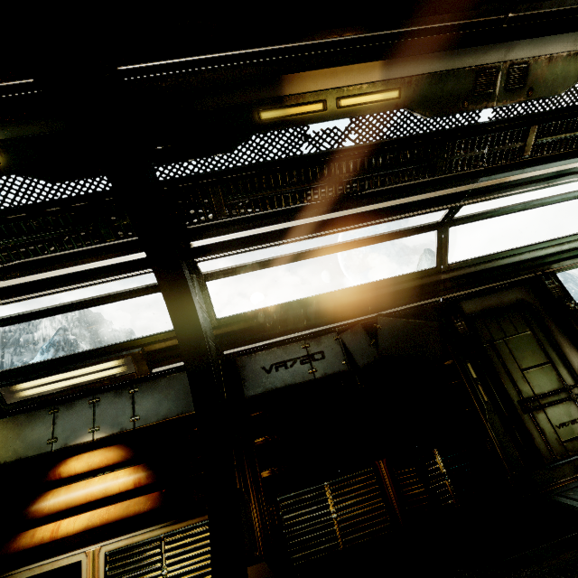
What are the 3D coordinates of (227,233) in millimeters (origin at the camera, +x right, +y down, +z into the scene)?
(-671, -603, 3137)

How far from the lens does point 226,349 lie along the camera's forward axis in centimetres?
428

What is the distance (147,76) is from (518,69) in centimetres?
357

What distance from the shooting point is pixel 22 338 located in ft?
132

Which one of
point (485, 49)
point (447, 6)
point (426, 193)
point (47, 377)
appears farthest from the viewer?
point (47, 377)

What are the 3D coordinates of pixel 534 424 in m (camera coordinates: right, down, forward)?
(3.41, 1.88, 4.02)

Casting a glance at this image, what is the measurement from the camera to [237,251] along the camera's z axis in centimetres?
350

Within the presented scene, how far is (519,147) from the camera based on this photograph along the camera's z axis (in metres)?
3.36

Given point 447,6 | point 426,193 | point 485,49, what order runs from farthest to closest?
point 426,193 > point 485,49 > point 447,6

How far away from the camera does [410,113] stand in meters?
2.97

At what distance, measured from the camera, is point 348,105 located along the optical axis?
2748 mm

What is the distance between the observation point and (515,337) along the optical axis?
4.51 metres

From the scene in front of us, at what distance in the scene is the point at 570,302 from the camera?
449 centimetres

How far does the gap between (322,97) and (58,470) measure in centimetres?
541

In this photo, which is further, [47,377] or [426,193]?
[47,377]

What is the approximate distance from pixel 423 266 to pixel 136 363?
3366 inches

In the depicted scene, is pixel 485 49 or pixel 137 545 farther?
pixel 137 545

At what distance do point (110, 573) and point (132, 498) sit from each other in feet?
2.32

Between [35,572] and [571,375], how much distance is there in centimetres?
741

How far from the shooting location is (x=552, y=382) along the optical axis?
4.24 meters

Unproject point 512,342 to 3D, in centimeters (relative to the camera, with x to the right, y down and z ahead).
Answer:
(346, 83, 448)

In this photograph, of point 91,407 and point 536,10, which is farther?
point 91,407

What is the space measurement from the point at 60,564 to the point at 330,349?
4096 mm
